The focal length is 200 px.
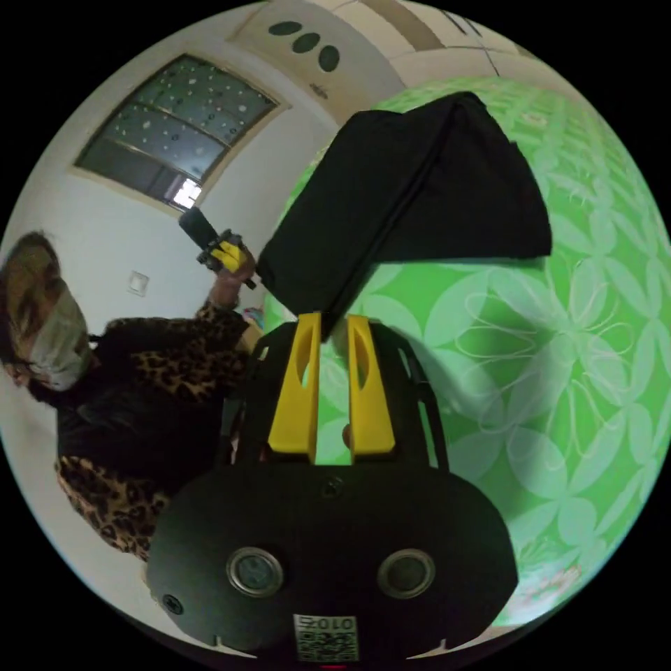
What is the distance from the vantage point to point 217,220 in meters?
1.349

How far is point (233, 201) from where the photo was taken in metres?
1.338

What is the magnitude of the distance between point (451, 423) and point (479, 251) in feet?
0.447

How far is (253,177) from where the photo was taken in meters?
1.304

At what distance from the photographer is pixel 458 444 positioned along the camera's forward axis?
0.118m

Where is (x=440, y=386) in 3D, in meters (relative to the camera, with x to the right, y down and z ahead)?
(0.080, 0.035, 0.138)

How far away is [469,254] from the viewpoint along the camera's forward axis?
0.425ft

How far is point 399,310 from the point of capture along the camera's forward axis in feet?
0.577

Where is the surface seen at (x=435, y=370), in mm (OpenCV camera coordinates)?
(78, 22, 143)

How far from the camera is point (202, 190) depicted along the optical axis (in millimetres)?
1130

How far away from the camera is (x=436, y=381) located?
141 millimetres

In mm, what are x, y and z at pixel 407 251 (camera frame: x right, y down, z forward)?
(67, -86, 169)

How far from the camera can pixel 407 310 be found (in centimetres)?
17.0
